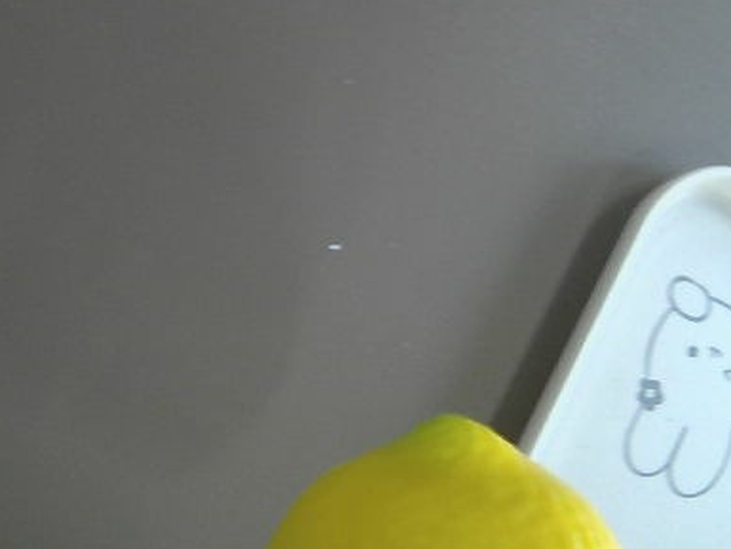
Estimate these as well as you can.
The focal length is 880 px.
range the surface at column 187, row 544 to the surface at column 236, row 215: 8.6 cm.
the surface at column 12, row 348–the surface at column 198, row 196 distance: 5.8 cm.
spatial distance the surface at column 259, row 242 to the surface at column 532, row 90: 9.5 cm.
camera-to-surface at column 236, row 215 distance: 23.1 cm.
